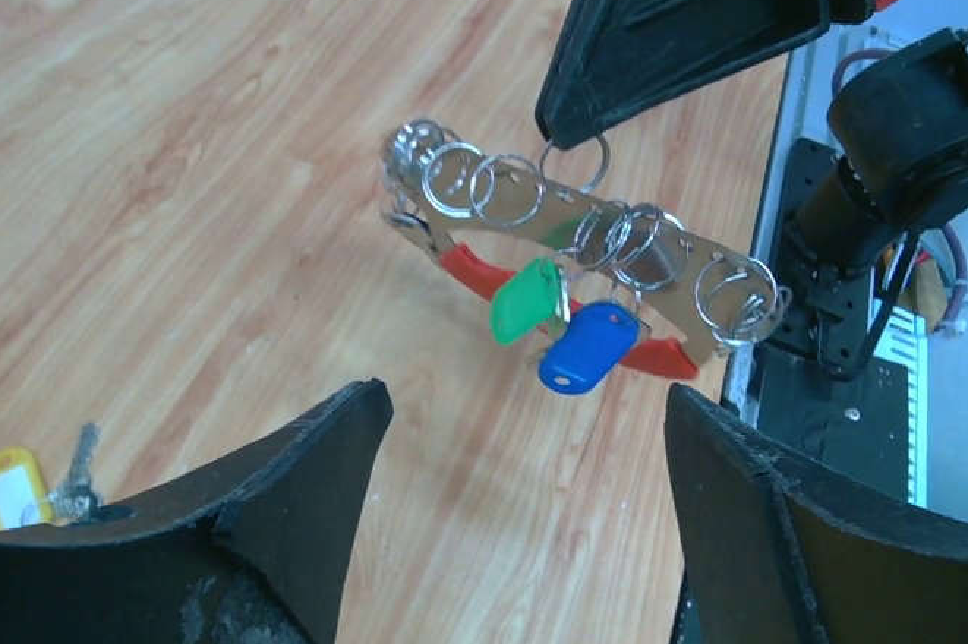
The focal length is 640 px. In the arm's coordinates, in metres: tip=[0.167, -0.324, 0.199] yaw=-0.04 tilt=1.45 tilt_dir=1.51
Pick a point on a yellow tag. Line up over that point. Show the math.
Yellow tag: pixel (9, 479)
Where the gripper would land: (460, 563)
Error right in the picture: about -0.207 m
Error up in the picture: about 0.025 m
Picture right, in the arm's axes = (cos(yaw), sin(yaw)) = (cos(-0.04), sin(-0.04)) = (0.999, -0.040)
Picture up, in the arm's axes = (-sin(yaw), cos(yaw)) = (0.040, 0.999)
Move = error right * picture right + error up * picture up = -0.207 * (0.999, -0.040) + 0.025 * (0.040, 0.999) = (-0.206, 0.033) m
Target = tip + move = (0.167, -0.324) + (-0.206, 0.033) = (-0.039, -0.291) m
Length of the move = sqrt((-0.206)^2 + 0.033^2) = 0.209 m
Lined up before the move (within 0.02 m)? 0.209 >= 0.02, so no
